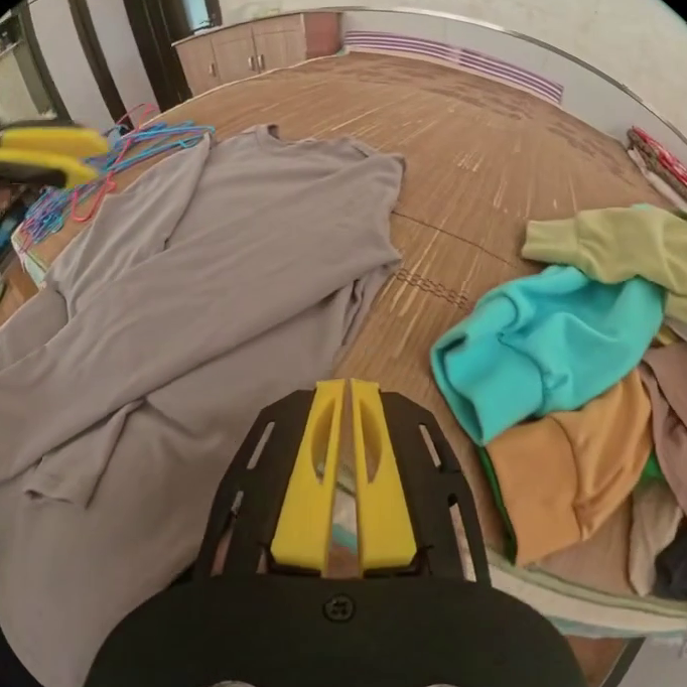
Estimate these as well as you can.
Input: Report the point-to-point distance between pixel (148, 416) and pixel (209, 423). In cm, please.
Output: roughly 5.4 centimeters
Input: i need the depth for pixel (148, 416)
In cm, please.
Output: roughly 18.2 centimeters
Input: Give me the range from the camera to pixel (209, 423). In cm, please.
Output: roughly 18.3 centimeters
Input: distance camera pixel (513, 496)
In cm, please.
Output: roughly 15.2 centimeters
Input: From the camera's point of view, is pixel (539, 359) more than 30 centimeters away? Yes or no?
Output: no
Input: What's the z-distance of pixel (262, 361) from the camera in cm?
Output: roughly 20.9 centimeters
